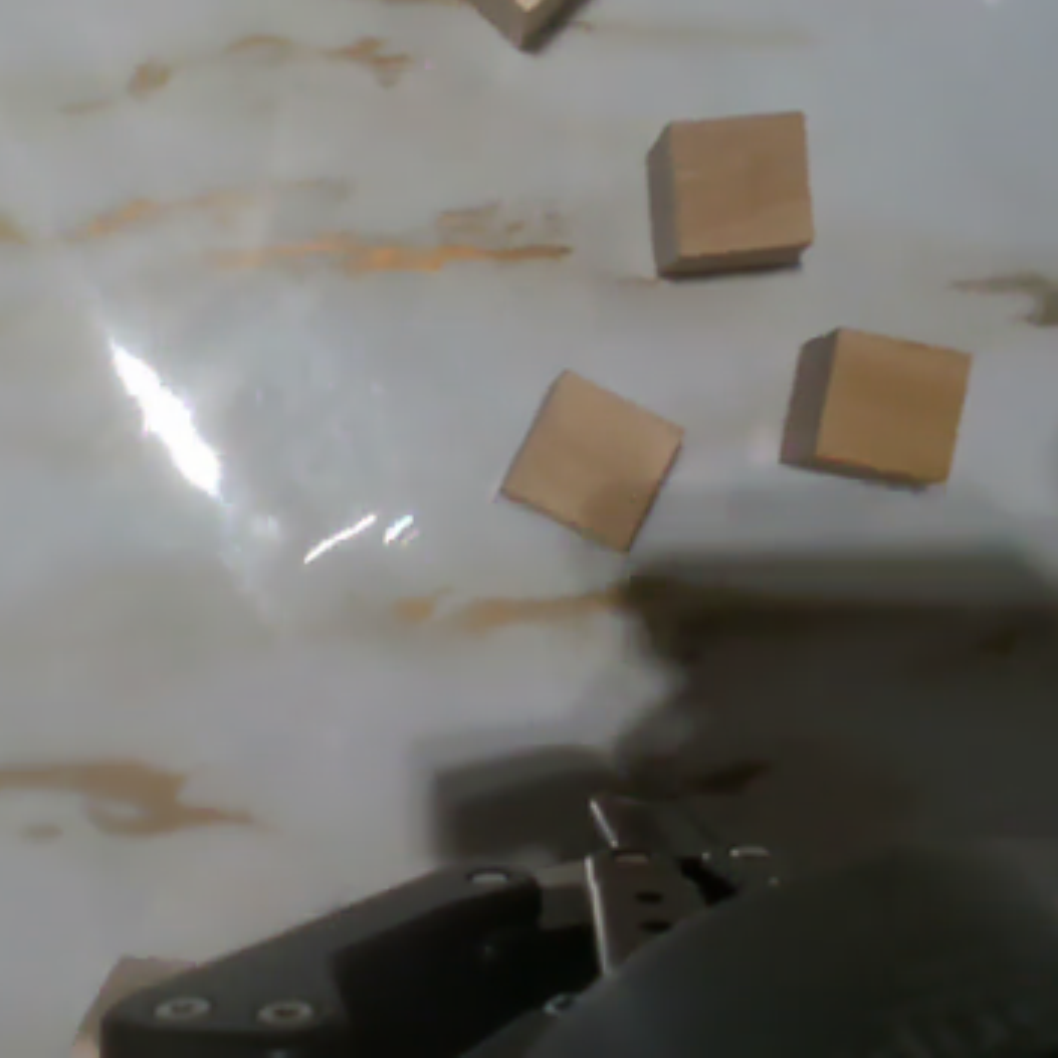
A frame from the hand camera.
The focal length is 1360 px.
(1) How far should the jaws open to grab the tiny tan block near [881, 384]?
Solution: The tiny tan block near [881, 384]: about 0.037 m.
